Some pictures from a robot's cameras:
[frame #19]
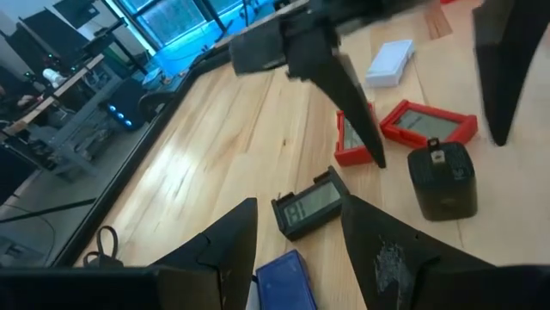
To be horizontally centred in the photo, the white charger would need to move left.
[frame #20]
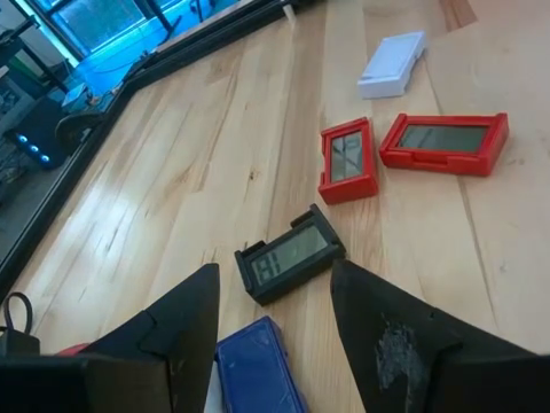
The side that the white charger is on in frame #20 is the right.
